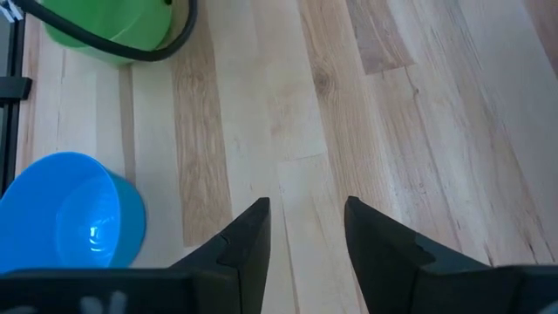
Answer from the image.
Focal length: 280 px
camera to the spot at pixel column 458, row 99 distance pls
roughly 21.7 centimeters
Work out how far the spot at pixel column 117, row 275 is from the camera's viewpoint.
roughly 3.6 centimeters
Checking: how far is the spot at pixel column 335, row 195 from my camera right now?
roughly 22.1 centimeters
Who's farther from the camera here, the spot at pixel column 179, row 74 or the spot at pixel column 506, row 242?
the spot at pixel column 179, row 74
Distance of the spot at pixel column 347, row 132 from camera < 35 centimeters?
yes
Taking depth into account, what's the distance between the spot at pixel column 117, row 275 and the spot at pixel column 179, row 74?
roughly 26.7 centimeters
